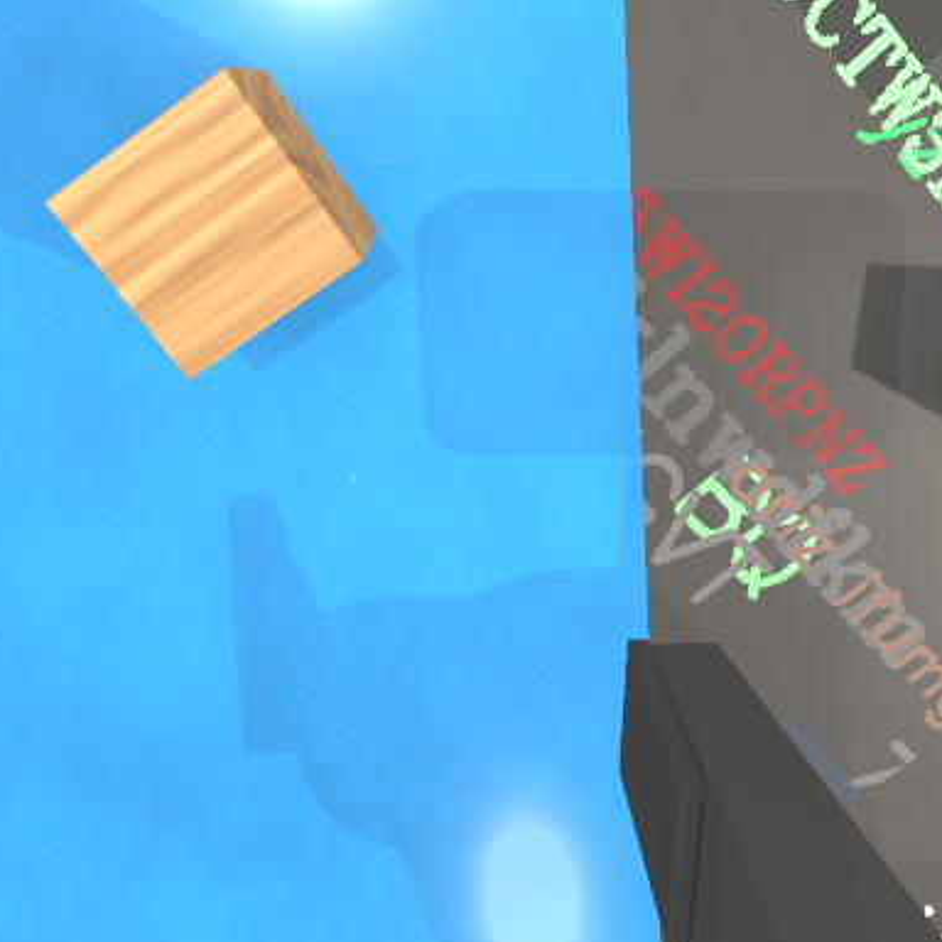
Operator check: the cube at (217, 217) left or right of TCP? left
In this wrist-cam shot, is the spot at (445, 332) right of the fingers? yep
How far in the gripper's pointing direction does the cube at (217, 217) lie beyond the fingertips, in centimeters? 7.3 cm
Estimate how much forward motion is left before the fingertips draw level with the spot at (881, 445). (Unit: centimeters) 10.9 cm
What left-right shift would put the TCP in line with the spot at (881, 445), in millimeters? 114 mm to the right
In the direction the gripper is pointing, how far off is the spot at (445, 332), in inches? 4.3 in
